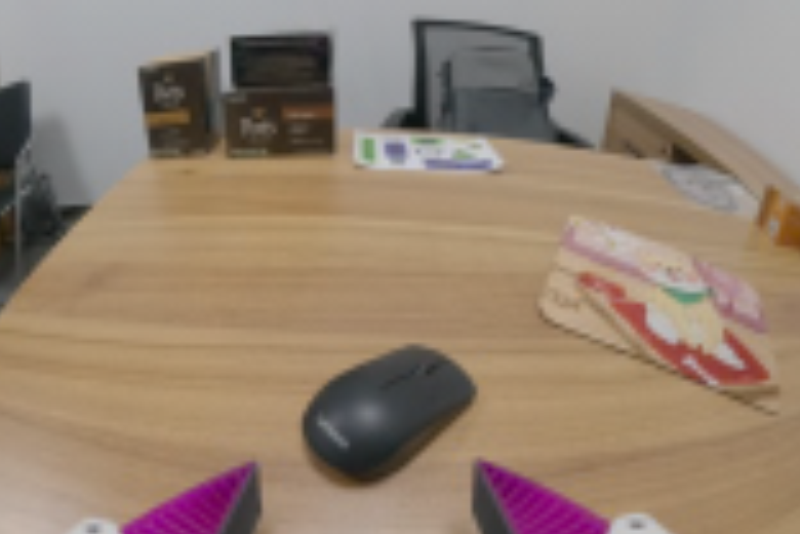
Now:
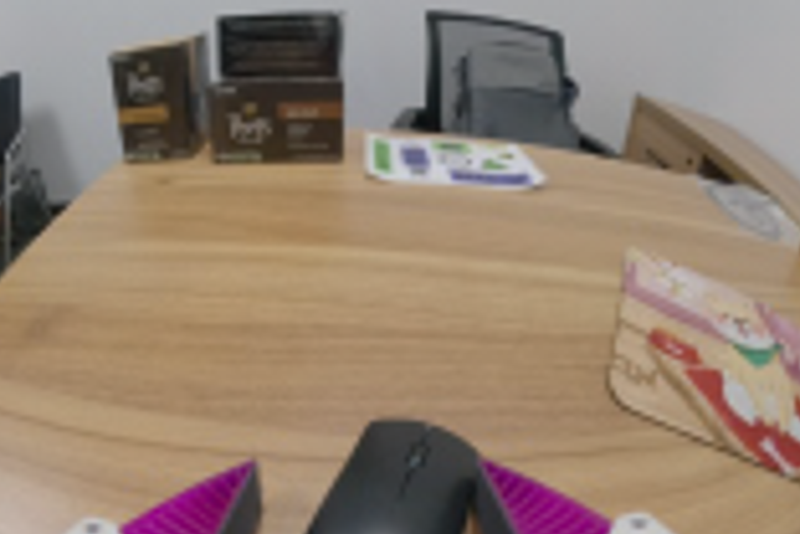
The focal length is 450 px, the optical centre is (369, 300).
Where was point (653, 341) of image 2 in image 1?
[583, 280]
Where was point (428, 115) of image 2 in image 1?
[415, 114]
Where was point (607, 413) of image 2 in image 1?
[535, 325]
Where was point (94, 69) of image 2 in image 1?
[103, 79]
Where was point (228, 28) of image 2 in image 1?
[238, 45]
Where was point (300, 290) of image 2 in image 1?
[302, 246]
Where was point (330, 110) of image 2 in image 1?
[324, 112]
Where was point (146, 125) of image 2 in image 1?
[169, 127]
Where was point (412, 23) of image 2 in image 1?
[399, 30]
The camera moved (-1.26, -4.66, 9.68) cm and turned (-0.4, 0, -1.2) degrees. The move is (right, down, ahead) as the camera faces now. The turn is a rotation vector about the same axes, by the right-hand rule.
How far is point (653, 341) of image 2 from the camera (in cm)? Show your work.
In image 1: (583, 280)
Lens distortion: too large to triangulate
Depth ~ 27.6 cm
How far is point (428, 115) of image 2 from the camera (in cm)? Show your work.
In image 1: (415, 114)
Lens distortion: too large to triangulate
Depth ~ 116.7 cm
